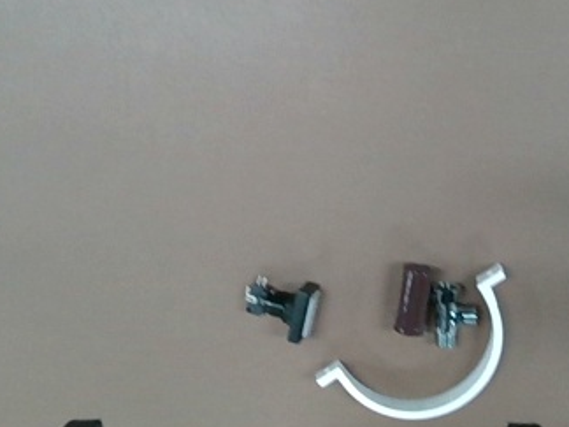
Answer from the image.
Is the point at (566, 187) nearer to the camera than the point at (100, 303), or the other way round? Answer in a sentence.
Answer: Comparing the point at (100, 303) with the point at (566, 187), the nearer to the camera is the point at (566, 187).
What depth does the camera see the point at (55, 294) at? Answer in a sentence.
Answer: From the lens, the point at (55, 294) is about 0.675 m away.
Checking: how far is the point at (222, 208) from my camera right now? Answer in a sentence.
Answer: From the viewpoint of this photo, the point at (222, 208) is 0.633 m away.
The point at (100, 303) from the point at (329, 225), distance? Answer in a sentence.
Answer: The distance of the point at (100, 303) from the point at (329, 225) is about 0.233 m.
